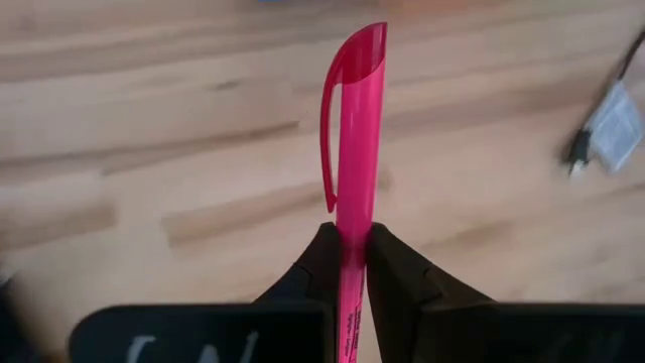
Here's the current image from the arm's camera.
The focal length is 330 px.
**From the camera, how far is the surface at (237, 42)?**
around 0.245 metres

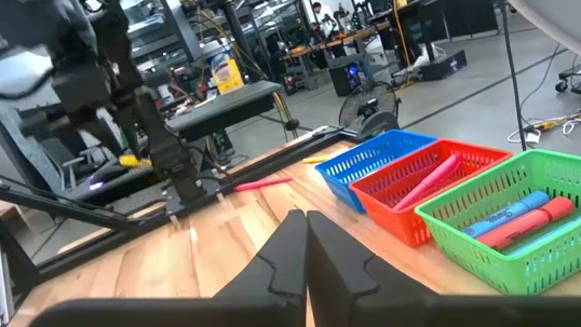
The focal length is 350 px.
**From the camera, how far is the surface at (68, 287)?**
around 0.611 metres

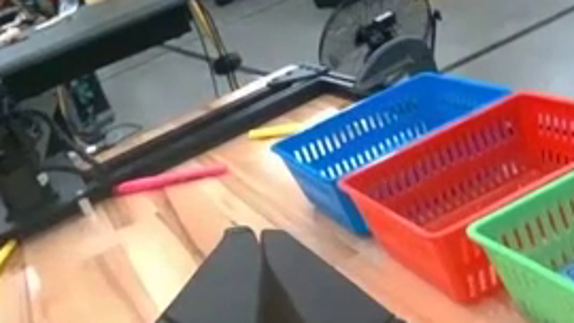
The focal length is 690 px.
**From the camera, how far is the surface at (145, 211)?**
around 0.678 metres

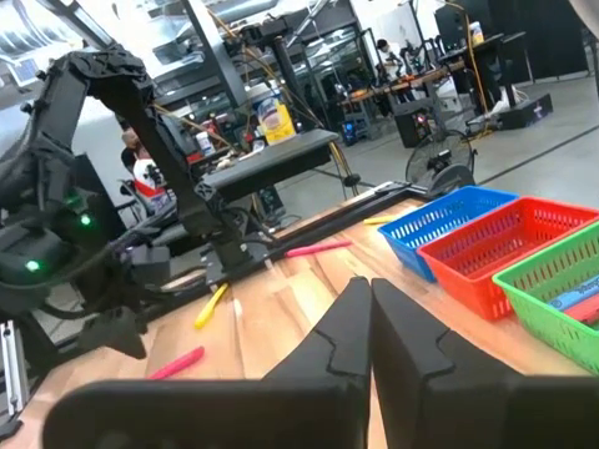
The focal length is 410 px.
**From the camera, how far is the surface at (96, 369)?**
around 0.647 metres

